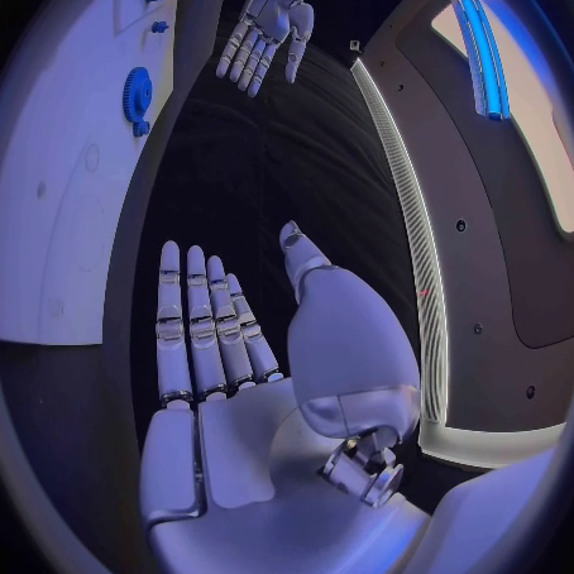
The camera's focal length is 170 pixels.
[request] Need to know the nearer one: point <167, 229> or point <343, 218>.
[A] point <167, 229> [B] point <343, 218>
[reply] A
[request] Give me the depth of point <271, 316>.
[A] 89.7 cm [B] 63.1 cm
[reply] B
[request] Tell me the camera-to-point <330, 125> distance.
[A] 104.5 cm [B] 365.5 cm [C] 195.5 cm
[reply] A
